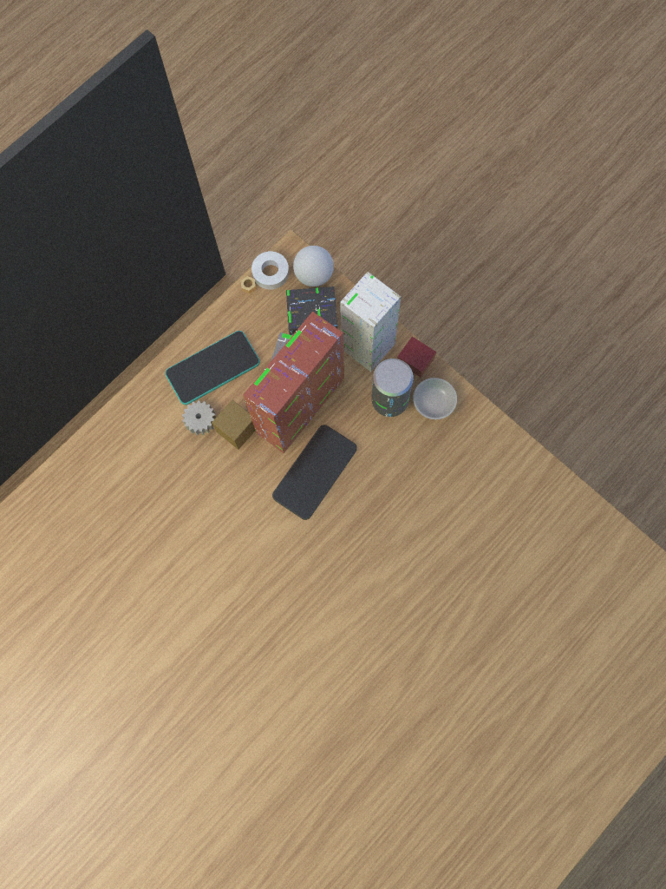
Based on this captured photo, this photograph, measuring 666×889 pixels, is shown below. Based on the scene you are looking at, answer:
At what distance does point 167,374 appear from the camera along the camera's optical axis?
5.223ft

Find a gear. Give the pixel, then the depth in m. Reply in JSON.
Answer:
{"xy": [197, 413], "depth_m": 1.556}

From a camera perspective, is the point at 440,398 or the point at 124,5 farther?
the point at 124,5

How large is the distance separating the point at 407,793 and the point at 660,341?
138.6 centimetres

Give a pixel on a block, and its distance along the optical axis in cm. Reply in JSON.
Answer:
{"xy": [417, 356], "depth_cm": 156.9}

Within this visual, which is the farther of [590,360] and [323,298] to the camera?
[590,360]

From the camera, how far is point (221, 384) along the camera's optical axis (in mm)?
1586

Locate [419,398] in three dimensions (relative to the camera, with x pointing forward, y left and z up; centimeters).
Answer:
(157.1, -15.2, 8.0)

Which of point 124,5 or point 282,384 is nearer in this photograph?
point 282,384

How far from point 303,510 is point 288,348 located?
0.30 meters

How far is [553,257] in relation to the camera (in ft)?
7.68

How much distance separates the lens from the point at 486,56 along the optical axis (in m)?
2.51

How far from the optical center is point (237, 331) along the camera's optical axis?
5.291 ft

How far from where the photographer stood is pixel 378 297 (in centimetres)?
141.2

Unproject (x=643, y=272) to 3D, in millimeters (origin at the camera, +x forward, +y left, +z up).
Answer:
(2324, -811, 449)

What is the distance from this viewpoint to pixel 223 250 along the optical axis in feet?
7.75

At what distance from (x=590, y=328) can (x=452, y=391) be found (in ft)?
2.87

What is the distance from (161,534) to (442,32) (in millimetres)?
1771

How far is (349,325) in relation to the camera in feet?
4.84
